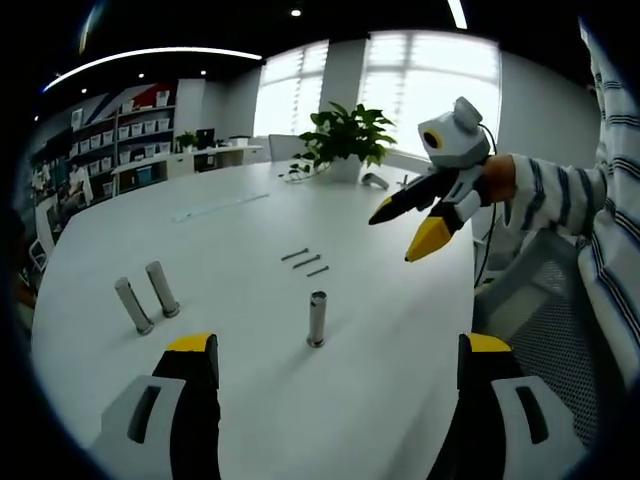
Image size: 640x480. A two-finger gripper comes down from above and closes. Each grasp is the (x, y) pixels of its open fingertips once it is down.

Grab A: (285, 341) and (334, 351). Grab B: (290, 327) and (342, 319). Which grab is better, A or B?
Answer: B

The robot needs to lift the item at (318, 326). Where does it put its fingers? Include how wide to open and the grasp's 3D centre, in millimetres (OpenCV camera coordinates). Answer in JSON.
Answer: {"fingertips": [[291, 319], [341, 322]], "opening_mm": 44, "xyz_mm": [-15, 67, 178]}

